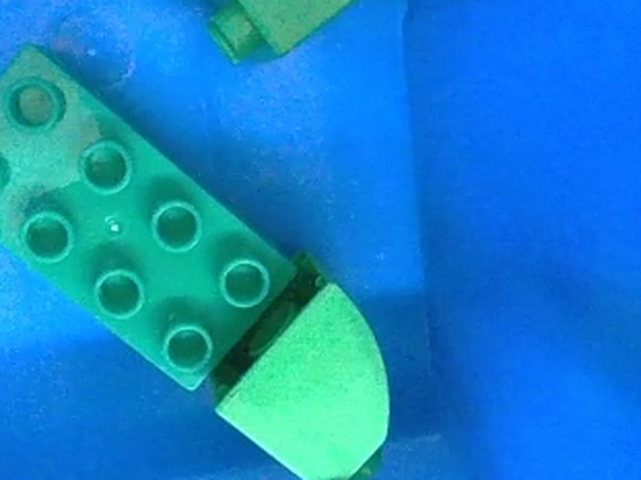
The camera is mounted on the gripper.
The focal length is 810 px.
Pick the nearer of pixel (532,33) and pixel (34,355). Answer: Pixel (532,33).
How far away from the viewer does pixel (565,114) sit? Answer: Around 10.9 centimeters.
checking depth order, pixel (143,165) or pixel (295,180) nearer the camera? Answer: Pixel (143,165).
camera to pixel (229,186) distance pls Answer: Around 16.7 centimeters.
